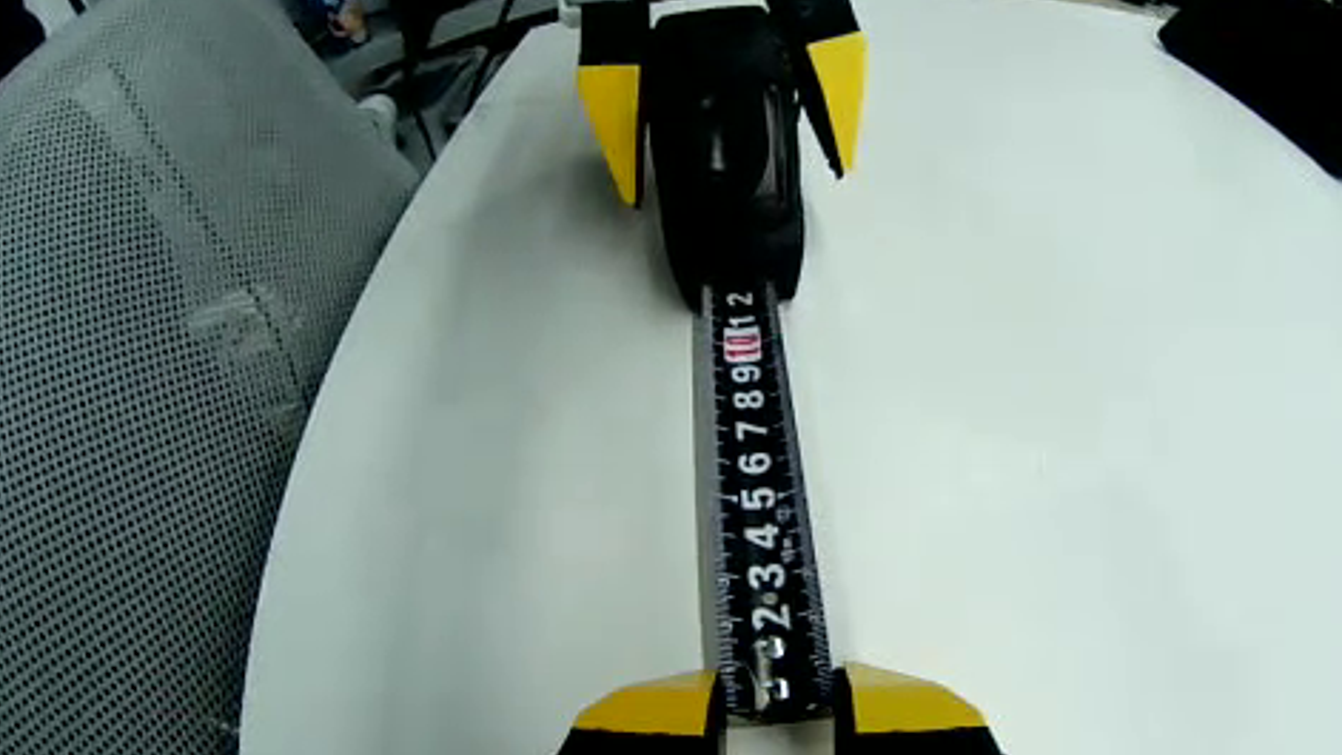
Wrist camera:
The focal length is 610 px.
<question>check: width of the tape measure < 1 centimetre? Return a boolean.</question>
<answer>false</answer>
